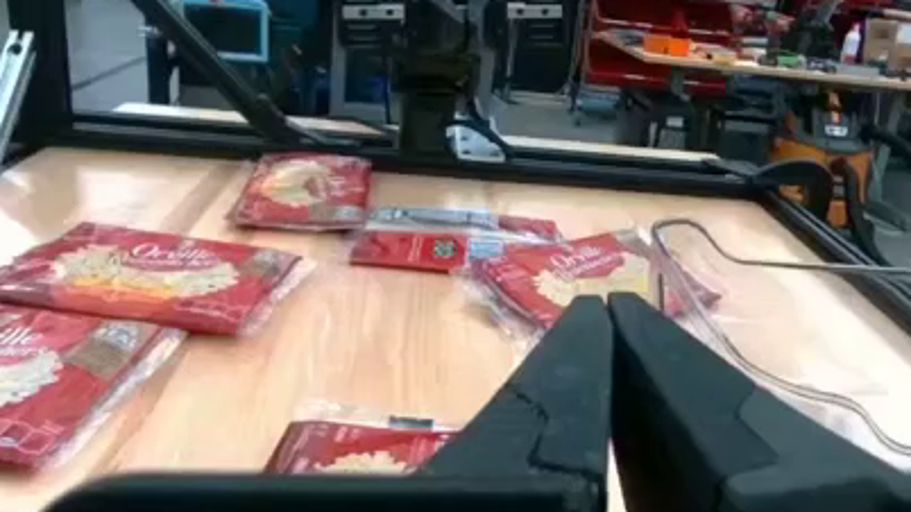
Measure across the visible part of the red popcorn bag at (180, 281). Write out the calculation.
True span ≈ 16.6 cm
Edges: (14, 258), (279, 296)
Span in the image = √((279 − 14)² + (296 − 258)²) = 268 px
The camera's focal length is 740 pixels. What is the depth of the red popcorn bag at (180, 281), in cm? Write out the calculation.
Distance = focal length × true span / span in the image = 740 × 16.6 / 268 = 45.8 cm
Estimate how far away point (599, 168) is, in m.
0.78
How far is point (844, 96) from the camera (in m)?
3.36
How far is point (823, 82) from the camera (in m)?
3.21
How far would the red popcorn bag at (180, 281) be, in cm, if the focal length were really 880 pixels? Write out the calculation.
Distance = focal length × true span / span in the image = 880 × 16.6 / 268 = 54.5 cm
